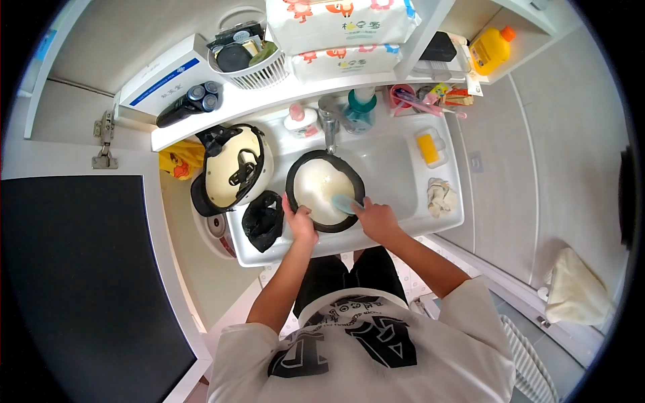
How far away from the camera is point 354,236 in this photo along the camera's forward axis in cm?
56.1

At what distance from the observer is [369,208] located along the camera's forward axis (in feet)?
1.678

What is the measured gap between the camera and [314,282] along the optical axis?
71.8 centimetres

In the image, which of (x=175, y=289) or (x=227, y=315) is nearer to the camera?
(x=175, y=289)

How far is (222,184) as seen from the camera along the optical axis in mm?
631

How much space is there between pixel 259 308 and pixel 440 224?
62.4 cm

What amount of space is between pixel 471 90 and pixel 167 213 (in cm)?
102.1

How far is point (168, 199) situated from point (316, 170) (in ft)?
2.018

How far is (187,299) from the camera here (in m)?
0.681

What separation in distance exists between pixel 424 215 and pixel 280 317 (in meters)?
0.555

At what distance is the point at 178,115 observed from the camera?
30.0 cm

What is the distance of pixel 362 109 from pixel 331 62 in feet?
0.746

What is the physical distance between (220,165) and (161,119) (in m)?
0.332

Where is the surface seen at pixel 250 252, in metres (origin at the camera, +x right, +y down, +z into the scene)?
(-0.228, 0.189, 0.665)

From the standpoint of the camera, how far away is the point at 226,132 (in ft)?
1.844

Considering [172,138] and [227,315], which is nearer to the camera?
[172,138]

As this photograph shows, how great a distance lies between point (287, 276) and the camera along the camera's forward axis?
446 mm

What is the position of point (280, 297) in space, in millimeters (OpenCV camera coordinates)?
(-82, 225, 419)

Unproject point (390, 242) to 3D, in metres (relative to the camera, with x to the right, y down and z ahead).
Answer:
(0.169, 0.106, 0.454)

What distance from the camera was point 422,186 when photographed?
0.639 meters
